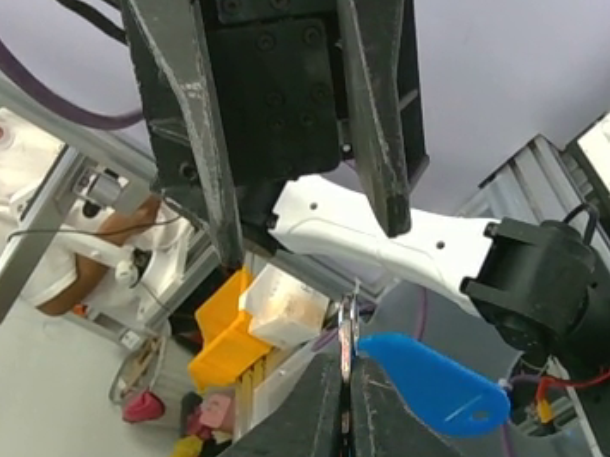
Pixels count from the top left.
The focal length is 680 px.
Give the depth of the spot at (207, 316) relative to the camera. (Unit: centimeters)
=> 108.3 cm.
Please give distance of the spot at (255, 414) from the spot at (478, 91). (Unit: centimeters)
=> 52.3 cm.
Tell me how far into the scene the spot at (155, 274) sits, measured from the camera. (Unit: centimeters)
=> 146.2 cm.
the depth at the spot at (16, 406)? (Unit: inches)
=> 94.6 in.
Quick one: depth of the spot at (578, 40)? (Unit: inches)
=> 27.4 in.
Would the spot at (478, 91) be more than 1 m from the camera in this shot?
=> Nope.
